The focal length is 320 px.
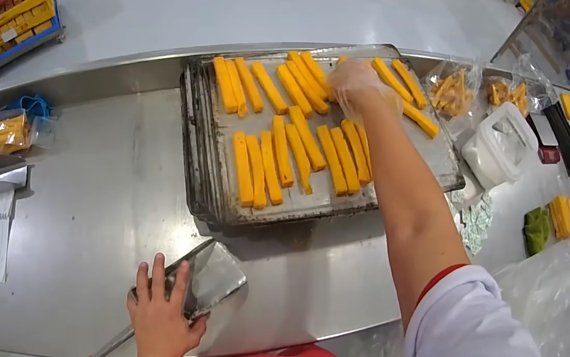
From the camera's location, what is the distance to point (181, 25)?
6.515 feet

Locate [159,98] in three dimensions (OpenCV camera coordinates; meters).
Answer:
(-0.284, -0.186, 0.676)

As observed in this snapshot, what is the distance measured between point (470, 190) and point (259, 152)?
0.593m

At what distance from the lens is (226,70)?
56.6cm

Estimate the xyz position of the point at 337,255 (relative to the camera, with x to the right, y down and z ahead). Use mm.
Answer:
(106, 150, 610)

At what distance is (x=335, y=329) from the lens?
21.94 inches

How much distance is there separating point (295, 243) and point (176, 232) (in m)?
0.228

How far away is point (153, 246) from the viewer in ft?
1.814

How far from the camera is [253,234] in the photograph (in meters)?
0.588

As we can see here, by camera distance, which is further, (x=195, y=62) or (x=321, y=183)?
(x=195, y=62)

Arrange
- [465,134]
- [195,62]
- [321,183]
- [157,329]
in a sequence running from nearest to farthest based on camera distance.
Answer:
[157,329], [321,183], [195,62], [465,134]

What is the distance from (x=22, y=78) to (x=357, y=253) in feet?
7.360

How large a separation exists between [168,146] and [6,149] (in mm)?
403

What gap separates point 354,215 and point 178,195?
1.152ft

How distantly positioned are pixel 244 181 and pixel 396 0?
108.23 inches

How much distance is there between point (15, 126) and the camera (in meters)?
0.518

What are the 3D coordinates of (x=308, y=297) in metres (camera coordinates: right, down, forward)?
(0.050, 0.226, 0.582)

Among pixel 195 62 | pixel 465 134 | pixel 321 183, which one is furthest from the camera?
pixel 465 134

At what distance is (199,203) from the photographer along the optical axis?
49.9cm

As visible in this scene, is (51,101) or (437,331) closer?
(437,331)

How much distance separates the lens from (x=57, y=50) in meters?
1.618

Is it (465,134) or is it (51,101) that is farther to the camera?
(465,134)

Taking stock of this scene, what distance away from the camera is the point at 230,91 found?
1.816 feet
